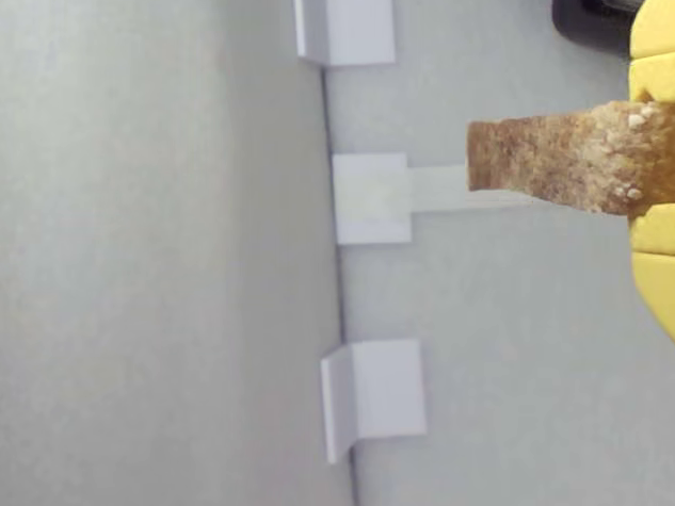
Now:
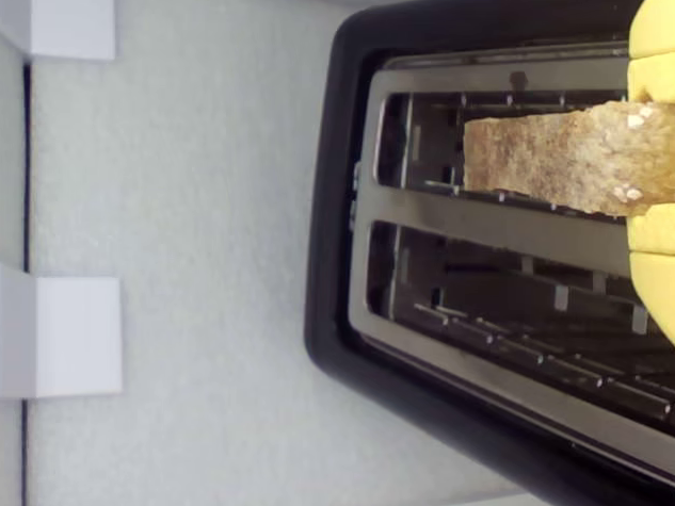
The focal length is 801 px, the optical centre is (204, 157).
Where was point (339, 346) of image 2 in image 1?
[583, 11]
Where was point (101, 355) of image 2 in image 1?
[378, 37]
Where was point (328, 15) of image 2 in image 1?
out of view
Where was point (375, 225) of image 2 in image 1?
out of view
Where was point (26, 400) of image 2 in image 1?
[322, 70]
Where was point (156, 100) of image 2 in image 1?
out of view
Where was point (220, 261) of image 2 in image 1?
out of view
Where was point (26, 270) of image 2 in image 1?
out of view
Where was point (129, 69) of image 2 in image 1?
out of view
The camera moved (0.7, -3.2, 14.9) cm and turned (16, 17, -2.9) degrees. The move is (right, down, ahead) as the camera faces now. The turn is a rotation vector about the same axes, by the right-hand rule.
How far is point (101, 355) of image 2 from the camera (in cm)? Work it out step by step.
Same point in image 1: (378, 37)
Lens distortion: small
Corrected for the turn = (378, 37) rotated by (-16, -17, 2.9) degrees = (136, 267)
Disparity in y = 267 − 355 = -88 px
Pixels from centre = 267 − 157 = 110 px
Depth = (focal length × move down − pixels from centre × move ahead) ÷ disparity = (801 × (-3.2) − 110 × 14.9) ÷ (-88) = (-2563.2 − 1639) ÷ (-88) = -4202.2 ÷ (-88) = 47.8 cm
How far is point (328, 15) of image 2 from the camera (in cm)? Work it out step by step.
Same point in image 1: out of view, so can't triangulate
Depth ≈ 63.5 cm
